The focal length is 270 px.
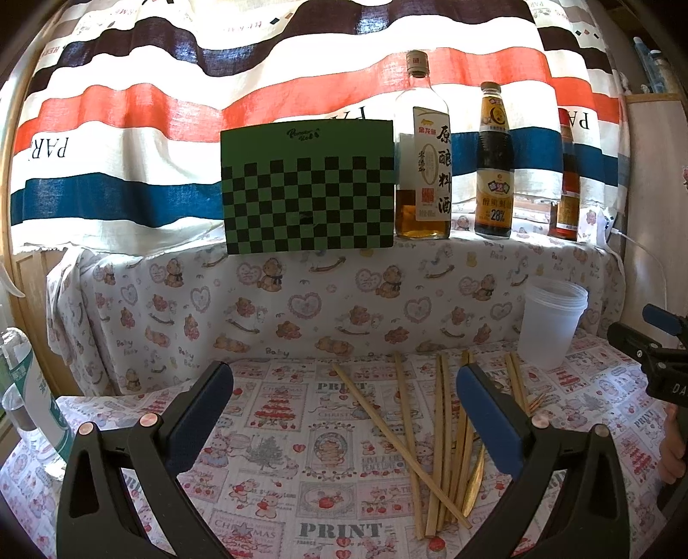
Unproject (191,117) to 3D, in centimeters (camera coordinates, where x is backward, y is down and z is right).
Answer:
(-26.2, -23.2, -20.7)

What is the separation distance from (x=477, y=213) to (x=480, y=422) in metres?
0.349

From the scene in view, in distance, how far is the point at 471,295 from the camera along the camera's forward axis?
312 mm

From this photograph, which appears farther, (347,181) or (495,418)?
(347,181)

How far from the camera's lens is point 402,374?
0.951ft

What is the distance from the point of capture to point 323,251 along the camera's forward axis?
0.283m

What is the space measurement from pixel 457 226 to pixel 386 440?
33.7 cm

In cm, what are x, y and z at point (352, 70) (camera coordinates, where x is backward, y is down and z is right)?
(-29.1, -31.8, 1.5)

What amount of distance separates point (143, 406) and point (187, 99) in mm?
416

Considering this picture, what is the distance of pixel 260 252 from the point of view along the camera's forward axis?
0.857 ft

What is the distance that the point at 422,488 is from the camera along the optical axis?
14.7 cm

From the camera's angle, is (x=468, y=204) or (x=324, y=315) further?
(x=468, y=204)

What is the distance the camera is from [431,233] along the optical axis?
0.303 meters

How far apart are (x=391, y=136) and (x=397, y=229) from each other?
0.116m

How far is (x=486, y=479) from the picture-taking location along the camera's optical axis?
0.142 meters

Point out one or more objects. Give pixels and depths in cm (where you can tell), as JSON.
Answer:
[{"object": "cooking wine bottle", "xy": [424, 171], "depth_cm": 27.2}, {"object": "plastic bottle", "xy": [30, 395]}, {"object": "green checkered box", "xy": [308, 189], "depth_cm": 24.0}, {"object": "oyster sauce bottle", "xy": [494, 171], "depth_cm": 30.0}]

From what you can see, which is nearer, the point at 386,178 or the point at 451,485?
the point at 451,485

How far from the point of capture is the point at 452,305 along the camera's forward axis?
315 mm
